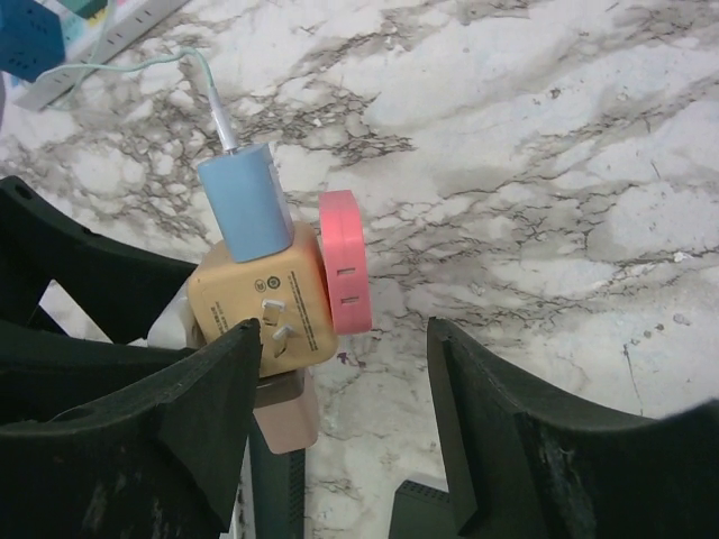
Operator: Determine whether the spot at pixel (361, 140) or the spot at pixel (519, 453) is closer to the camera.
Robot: The spot at pixel (519, 453)
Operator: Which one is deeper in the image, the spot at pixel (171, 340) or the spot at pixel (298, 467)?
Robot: The spot at pixel (298, 467)
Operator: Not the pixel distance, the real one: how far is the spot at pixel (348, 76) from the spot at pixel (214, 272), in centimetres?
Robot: 24.9 cm
